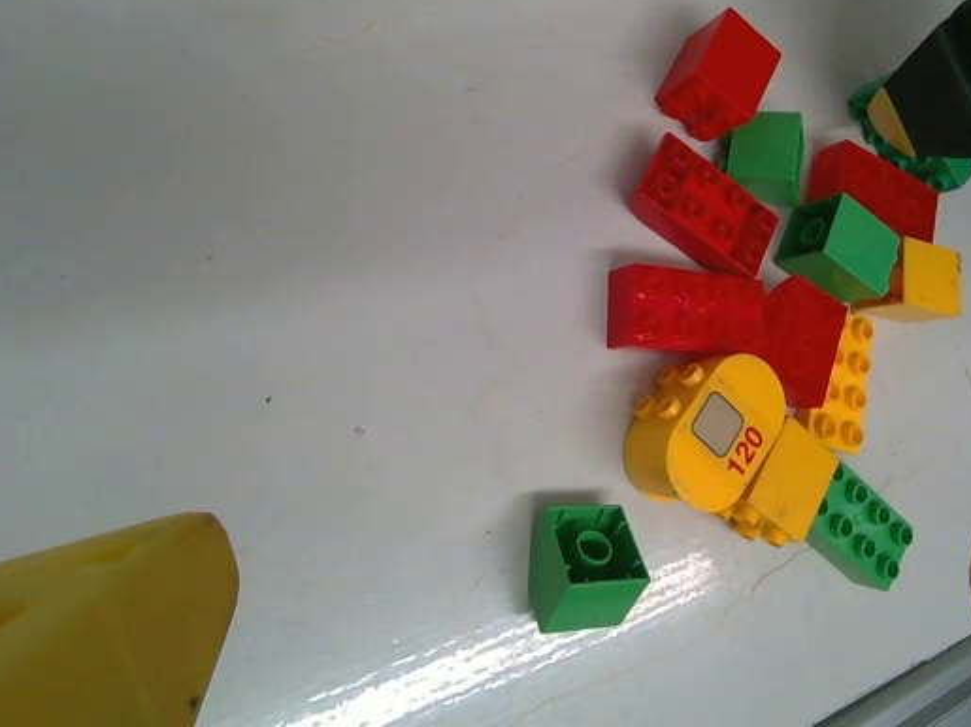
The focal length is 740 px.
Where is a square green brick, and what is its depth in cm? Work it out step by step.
Location: (591, 577)
Edges: (585, 507), (591, 628)
Apparent size = √((591 - 585)² + (628 - 507)²) = 121 px
True size ≈ 4.0 cm
Distance from the camera = focal length × true size / apparent size = 740 × 4.0 / 121 = 24.5 cm
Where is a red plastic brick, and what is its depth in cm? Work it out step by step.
Location: (721, 76)
Edges: (680, 121), (759, 34)
Apparent size = √((759 - 680)² + (121 - 34)²) = 118 px
True size ≈ 4.8 cm
Distance from the camera = focal length × true size / apparent size = 740 × 4.8 / 118 = 30.1 cm
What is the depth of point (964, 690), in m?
0.35
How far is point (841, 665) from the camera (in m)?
0.32
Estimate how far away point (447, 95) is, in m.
0.28
